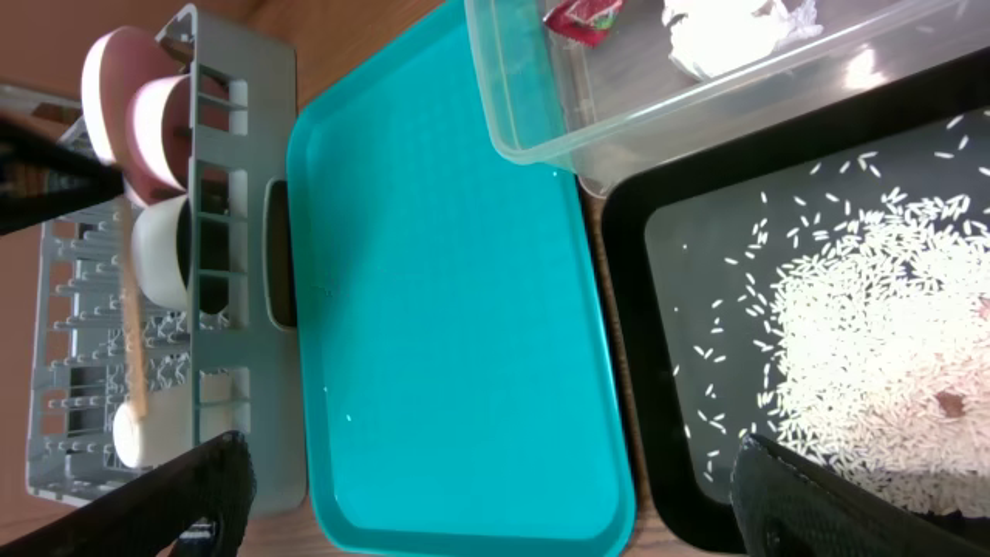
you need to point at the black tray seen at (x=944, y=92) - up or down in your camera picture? Up from the camera's view.
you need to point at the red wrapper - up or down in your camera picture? Up from the camera's view.
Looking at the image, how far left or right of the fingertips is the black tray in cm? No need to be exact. That's 18 cm right.
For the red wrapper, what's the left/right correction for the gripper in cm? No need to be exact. Approximately 6 cm right.
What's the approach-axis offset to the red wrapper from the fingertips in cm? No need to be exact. Approx. 27 cm.
